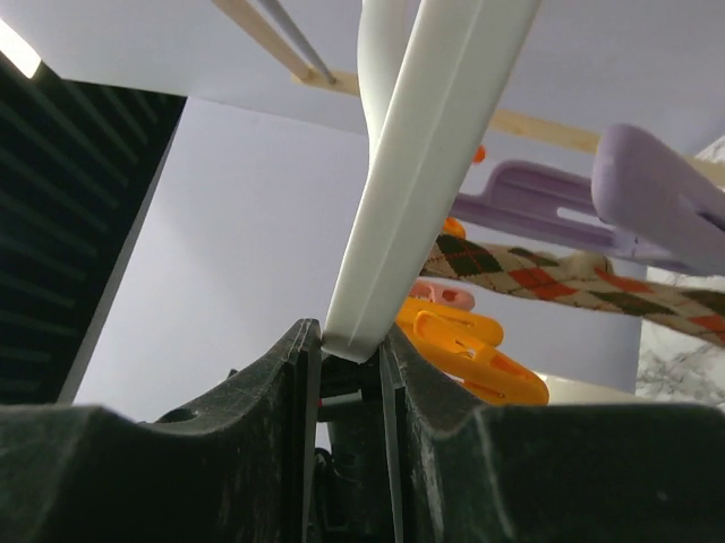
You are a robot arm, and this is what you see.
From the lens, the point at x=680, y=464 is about 3 centimeters away.
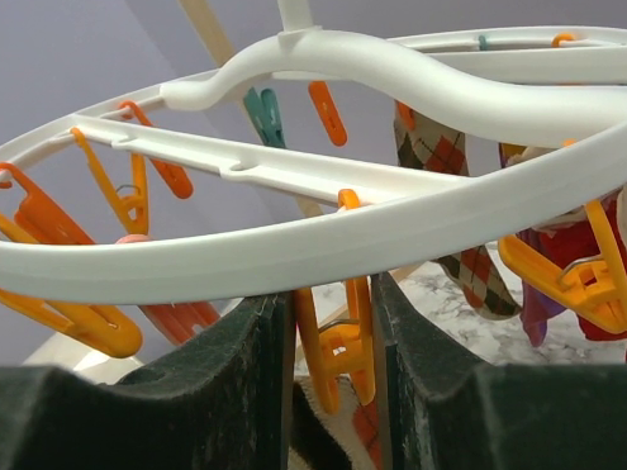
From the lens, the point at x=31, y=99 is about 72 centimeters away.
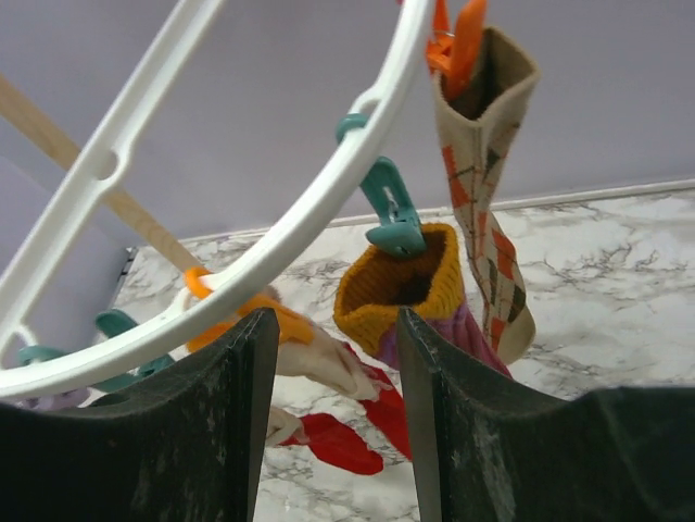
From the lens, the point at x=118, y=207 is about 43 centimeters away.
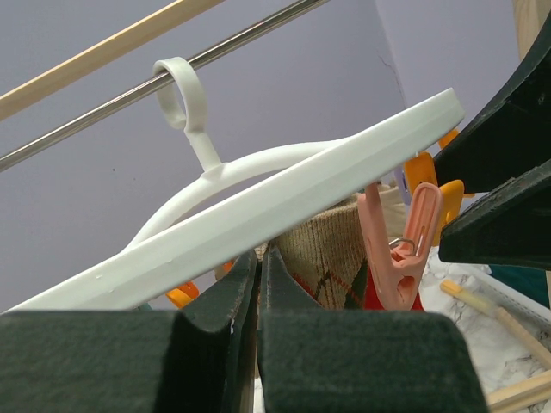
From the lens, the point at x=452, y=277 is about 69 centimeters away.
